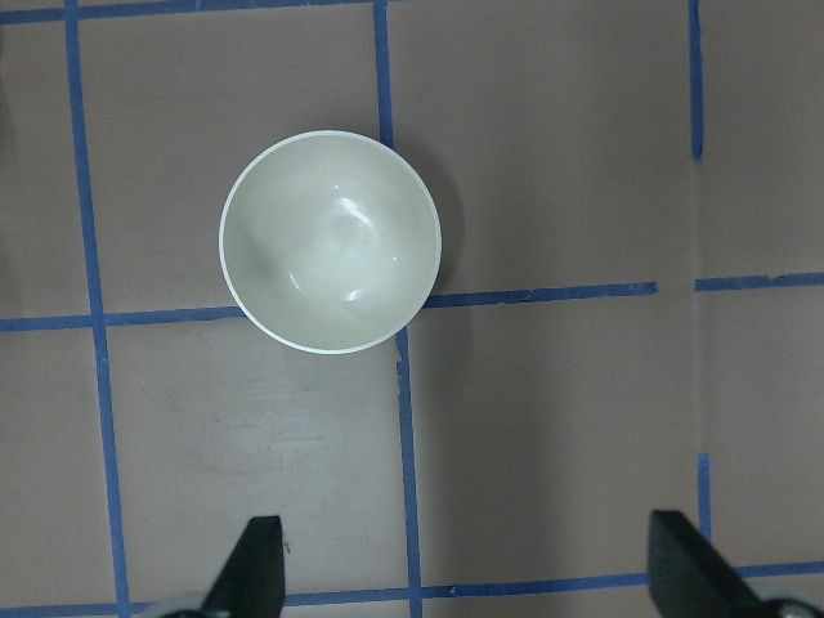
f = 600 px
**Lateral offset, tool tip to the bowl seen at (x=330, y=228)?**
Left 8.2 centimeters

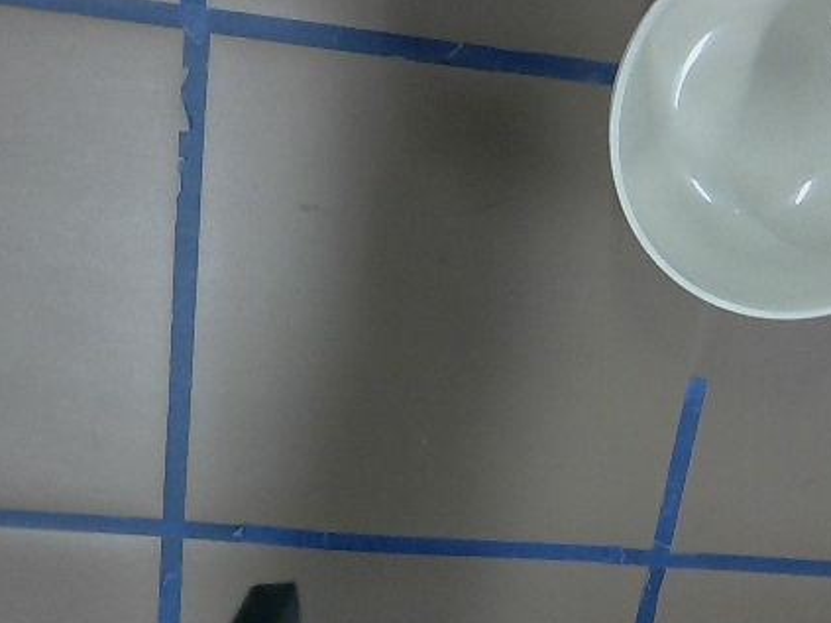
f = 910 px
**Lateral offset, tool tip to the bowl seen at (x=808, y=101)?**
Right 11.9 centimeters

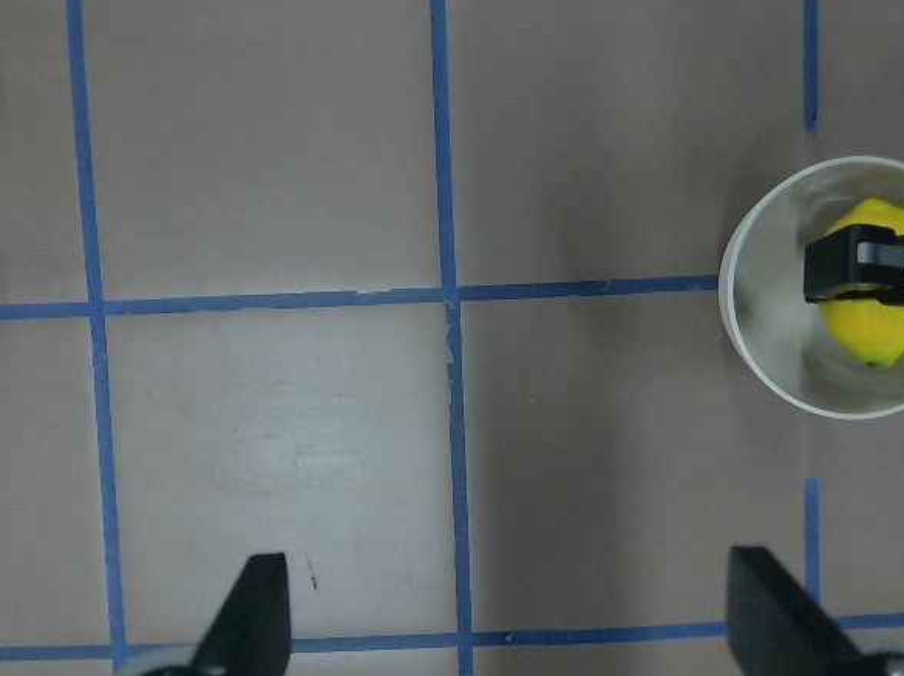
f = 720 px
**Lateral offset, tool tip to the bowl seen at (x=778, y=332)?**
Right 20.6 centimeters

